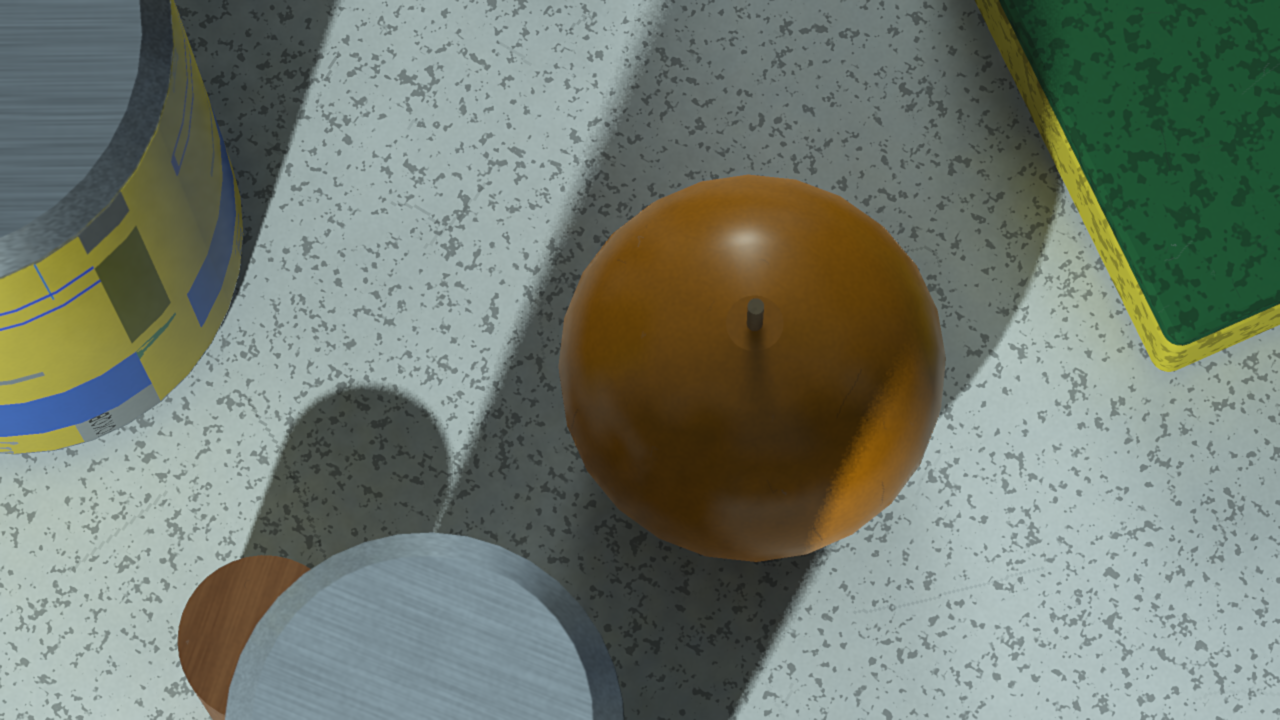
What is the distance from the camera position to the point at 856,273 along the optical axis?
66.3 centimetres

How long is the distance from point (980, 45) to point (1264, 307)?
0.071m

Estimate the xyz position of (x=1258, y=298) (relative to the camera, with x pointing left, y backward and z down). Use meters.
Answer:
(-0.100, -0.690, -0.010)

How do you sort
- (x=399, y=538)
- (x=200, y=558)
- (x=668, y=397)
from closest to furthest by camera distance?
1. (x=399, y=538)
2. (x=668, y=397)
3. (x=200, y=558)

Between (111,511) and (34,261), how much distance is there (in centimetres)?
10.7

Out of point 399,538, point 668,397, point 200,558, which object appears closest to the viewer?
point 399,538

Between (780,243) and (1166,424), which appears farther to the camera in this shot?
(1166,424)

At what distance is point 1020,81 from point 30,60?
184mm

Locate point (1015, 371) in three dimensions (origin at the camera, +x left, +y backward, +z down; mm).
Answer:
(-62, -713, 2)

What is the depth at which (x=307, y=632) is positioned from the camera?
567 mm

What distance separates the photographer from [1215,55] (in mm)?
700

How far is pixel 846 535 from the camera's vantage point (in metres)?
0.680

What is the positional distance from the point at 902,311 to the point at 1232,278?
0.197 feet

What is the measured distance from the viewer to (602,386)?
66.5 centimetres

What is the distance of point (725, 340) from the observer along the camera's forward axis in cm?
65.6

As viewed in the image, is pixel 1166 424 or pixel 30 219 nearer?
pixel 30 219

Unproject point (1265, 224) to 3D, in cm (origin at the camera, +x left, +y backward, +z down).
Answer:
(-10.1, -69.3, -2.2)

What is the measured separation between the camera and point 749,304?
0.647 meters

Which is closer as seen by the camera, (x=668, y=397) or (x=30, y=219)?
(x=30, y=219)

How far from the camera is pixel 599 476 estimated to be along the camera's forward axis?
0.676 meters

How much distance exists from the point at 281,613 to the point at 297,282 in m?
0.156

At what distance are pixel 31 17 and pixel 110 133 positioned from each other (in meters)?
0.021

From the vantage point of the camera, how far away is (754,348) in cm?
65.6
